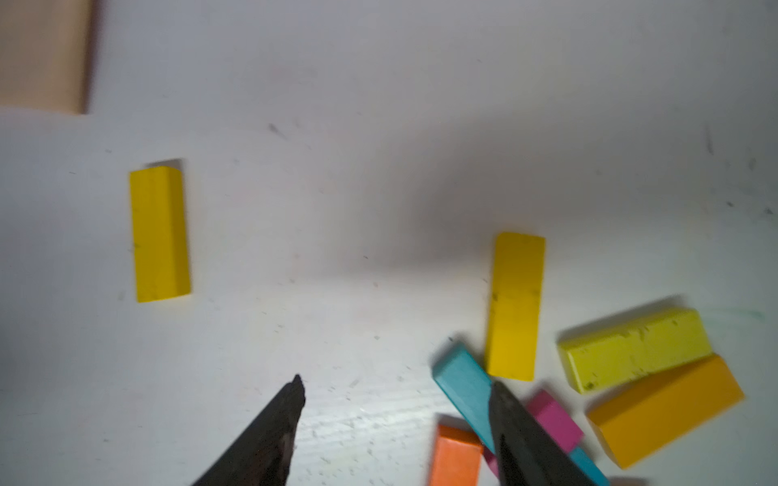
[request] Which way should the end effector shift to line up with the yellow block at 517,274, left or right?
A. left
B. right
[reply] B
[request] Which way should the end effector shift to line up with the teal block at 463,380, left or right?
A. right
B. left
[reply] A
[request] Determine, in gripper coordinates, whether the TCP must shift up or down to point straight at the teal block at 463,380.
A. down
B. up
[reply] A
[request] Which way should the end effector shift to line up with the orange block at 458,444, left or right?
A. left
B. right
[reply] B
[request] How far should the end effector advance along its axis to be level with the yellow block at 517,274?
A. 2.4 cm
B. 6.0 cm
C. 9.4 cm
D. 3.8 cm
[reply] C
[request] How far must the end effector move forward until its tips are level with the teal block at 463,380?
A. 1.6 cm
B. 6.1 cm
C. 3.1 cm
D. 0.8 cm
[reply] B
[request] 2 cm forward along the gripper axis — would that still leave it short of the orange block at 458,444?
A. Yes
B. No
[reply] A
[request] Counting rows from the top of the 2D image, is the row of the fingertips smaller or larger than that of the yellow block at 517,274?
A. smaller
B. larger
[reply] B
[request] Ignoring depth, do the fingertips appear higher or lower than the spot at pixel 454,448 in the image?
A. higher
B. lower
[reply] A
